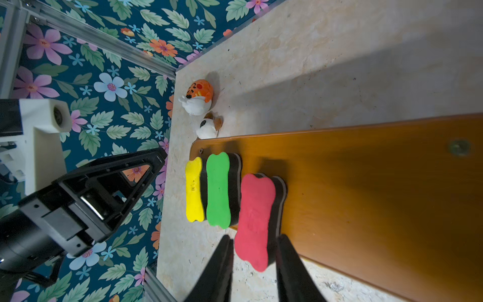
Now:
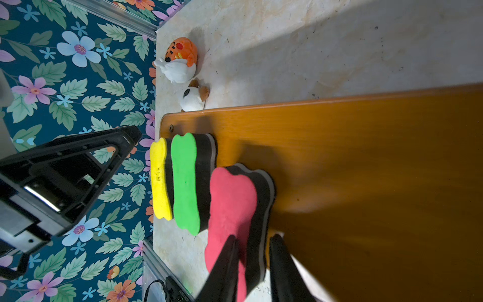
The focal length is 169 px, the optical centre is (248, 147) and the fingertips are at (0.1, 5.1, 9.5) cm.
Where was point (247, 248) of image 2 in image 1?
[268, 228]
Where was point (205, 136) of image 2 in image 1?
[234, 154]
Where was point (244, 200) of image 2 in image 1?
[266, 194]
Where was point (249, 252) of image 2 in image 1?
[269, 231]
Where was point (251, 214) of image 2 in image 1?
[271, 204]
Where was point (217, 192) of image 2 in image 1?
[246, 191]
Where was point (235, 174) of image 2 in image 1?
[260, 177]
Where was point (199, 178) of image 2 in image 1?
[230, 184]
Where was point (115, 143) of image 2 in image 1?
[150, 162]
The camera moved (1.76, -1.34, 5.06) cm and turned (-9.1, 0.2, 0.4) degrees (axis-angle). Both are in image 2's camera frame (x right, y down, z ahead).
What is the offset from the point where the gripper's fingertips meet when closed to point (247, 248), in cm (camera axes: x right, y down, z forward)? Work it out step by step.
Same point in image 1: (268, 228)
Lens distortion: small
With the camera's turn undone = (268, 228) rotated by (9.1, -0.2, -0.4) degrees = (267, 197)
Shift in y = 197 - 248 = -51 px
Pixels from centre = 197 - 147 = 50 px
Depth = (focal length * move down - pixels from centre * move ahead) / shift = (169 * (-1.34) - 50 * 5.06) / (-51) = (-226.46 - 253) / (-51) = -479.46 / (-51) = 9.4 cm
Right of the camera ~ -0.1 cm
Down from the camera ~ 5.3 cm
From the fingertips = (right, down, depth) - fingertips = (-0.1, 5.3, 9.4) - (0.1, 5.1, 9.5) = (-0.2, 0.2, -0.1) cm
If I closed now, would that point be between the fingertips? yes
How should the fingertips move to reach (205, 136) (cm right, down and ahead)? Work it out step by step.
Same point in image 1: (234, 154)
Lens distortion: small
With the camera's turn undone = (234, 154) rotated by (9.1, -0.2, -0.4) degrees = (233, 127)
Shift in x = 233 - 205 = 28 px
Pixels from centre = 233 - 248 = -15 px
Depth = (focal length * move right - pixels from centre * move ahead) / shift = (169 * 1.76 - (-15) * 5.06) / 28 = (297.44 - (-75.9)) / 28 = 373.34 / 28 = 13.3 cm
Right of the camera = (x - centre x) * depth / focal length = (205 - 248) * 13.3 / 169 = -3.4 cm
Down from the camera = (y - centre y) * depth / focal length = (136 - 147) * 13.3 / 169 = -0.9 cm
From the fingertips = (right, down, depth) - fingertips = (-3.4, -0.9, 13.3) - (0.1, 5.1, 9.5) = (-3.5, -6.0, 3.8) cm
If I closed now, would that point be between the fingertips? no
